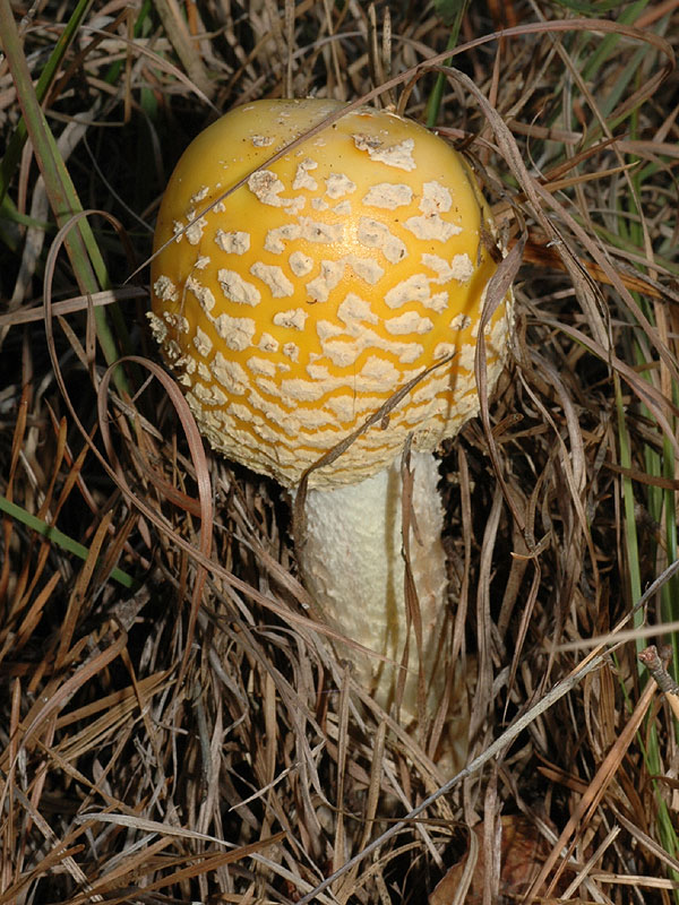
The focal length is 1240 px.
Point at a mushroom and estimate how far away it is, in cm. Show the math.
Pixel: (335, 344)
Edges: (285, 104), (407, 720)
Size in pixels = √((407 − 285)² + (720 − 104)²) = 628 px
Actual size ≈ 10.8 cm
Distance from the camera = focal length × actual size / size in pixels = 1240 × 10.8 / 628 = 21.3 cm
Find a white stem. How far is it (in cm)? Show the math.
Pixel: (378, 577)
Edges: (367, 480), (405, 724)
Size in pixels = √((405 − 367)² + (724 − 480)²) = 247 px
Actual size ≈ 5.2 cm
Distance from the camera = focal length × actual size / size in pixels = 1240 × 5.2 / 247 = 26.1 cm
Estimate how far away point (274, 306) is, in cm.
20.7
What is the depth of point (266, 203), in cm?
20.6
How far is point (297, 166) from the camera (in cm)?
20.8
